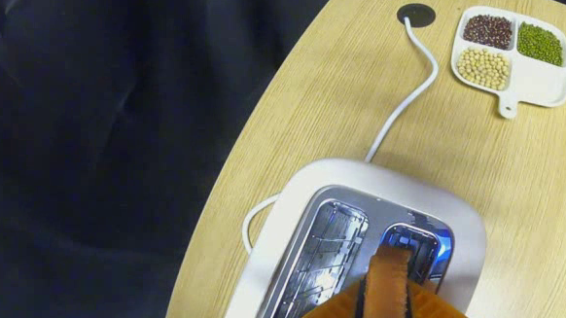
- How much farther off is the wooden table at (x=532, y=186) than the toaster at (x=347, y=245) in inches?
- 3.5 inches
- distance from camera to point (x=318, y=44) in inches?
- 17.0 inches
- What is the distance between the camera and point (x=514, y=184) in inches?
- 10.6 inches
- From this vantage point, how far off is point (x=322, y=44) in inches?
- 16.9 inches
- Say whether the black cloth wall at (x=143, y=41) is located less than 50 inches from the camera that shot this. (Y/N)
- Y
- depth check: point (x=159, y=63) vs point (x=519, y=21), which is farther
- Point (x=159, y=63)
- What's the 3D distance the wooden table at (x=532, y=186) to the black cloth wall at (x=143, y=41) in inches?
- 30.0 inches
